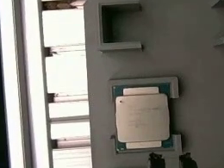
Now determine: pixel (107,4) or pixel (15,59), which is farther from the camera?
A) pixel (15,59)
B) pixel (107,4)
A) pixel (15,59)
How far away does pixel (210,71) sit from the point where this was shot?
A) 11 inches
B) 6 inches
A) 11 inches
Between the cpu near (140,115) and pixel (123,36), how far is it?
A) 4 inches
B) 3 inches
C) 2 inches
B) 3 inches
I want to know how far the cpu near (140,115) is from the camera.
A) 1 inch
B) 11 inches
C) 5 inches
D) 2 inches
B) 11 inches
